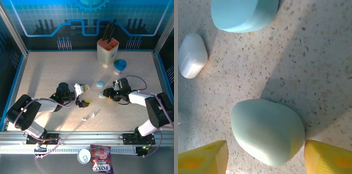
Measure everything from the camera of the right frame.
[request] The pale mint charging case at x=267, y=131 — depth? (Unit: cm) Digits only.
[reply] 9.5
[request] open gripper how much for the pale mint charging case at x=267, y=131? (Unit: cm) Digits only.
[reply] 5.7
